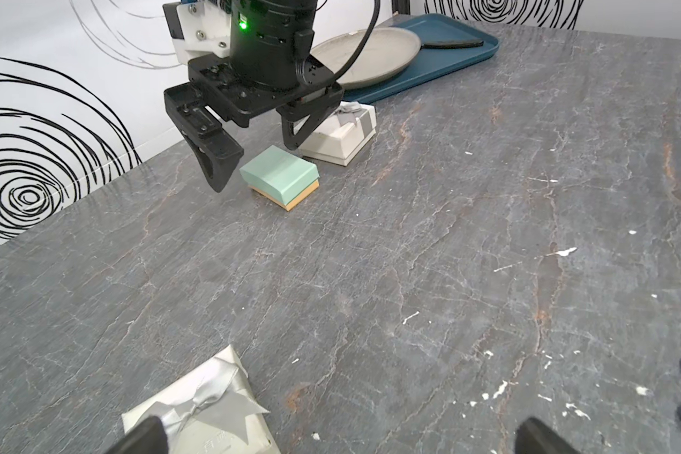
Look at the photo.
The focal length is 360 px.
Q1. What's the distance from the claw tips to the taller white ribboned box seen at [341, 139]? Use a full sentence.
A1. The distance from the fingertips to the taller white ribboned box seen at [341, 139] is 33.8 cm.

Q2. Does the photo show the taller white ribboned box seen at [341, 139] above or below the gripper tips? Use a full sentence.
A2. In the photo, the taller white ribboned box seen at [341, 139] is above the gripper tips.

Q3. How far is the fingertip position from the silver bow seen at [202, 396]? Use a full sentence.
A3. The distance from the fingertips to the silver bow seen at [202, 396] is 15.6 cm.

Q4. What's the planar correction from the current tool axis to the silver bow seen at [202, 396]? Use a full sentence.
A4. The sideways and vertical offset from the gripper's axis to the silver bow seen at [202, 396] is 8.5 cm to the left and 9.7 cm down.

